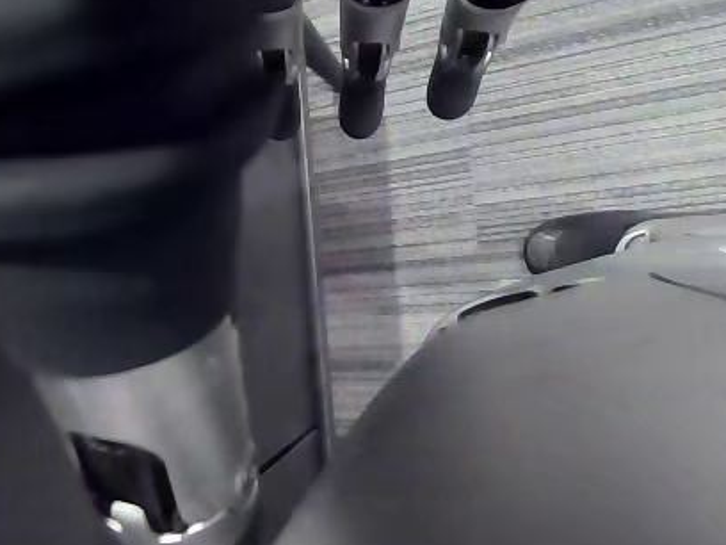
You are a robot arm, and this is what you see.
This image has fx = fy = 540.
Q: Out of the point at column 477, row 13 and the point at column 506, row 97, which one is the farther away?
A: Checking the point at column 477, row 13 against the point at column 506, row 97, the farther from the camera turns out to be the point at column 506, row 97.
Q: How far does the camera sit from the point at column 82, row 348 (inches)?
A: The point at column 82, row 348 is at a depth of 2.3 in.
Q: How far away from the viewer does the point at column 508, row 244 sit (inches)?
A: In this image, the depth of the point at column 508, row 244 is roughly 23.2 in.
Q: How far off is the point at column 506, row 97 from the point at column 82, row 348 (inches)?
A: Straight-line distance, the point at column 82, row 348 to the point at column 506, row 97: 23.2 in.
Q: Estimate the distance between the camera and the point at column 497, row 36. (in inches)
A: The camera is separated from the point at column 497, row 36 by 5.5 in.
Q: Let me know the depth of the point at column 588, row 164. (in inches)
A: In camera coordinates, the point at column 588, row 164 has a depth of 22.2 in.
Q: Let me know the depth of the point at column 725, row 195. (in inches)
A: From the viewpoint of this photo, the point at column 725, row 195 is 20.9 in away.
